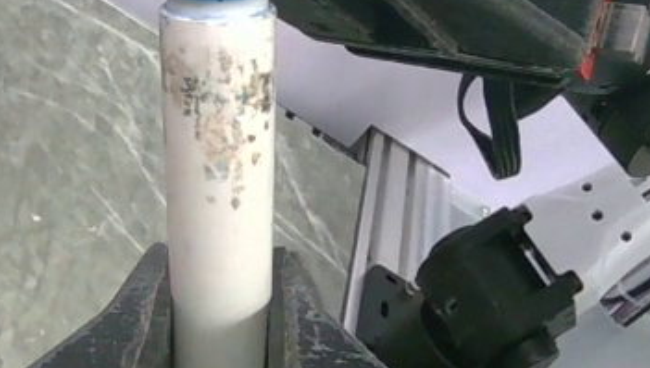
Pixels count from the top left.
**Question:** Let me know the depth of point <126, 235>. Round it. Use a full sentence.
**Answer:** In camera coordinates, point <126, 235> has a depth of 0.50 meters.

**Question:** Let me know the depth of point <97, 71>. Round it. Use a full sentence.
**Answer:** In camera coordinates, point <97, 71> has a depth of 0.59 meters.

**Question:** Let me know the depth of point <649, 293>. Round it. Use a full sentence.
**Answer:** In camera coordinates, point <649, 293> has a depth of 0.80 meters.

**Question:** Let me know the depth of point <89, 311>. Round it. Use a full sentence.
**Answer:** In camera coordinates, point <89, 311> has a depth of 0.44 meters.

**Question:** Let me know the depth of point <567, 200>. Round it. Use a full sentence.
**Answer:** In camera coordinates, point <567, 200> has a depth of 0.45 meters.

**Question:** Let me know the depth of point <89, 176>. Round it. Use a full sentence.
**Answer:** In camera coordinates, point <89, 176> has a depth of 0.51 meters.

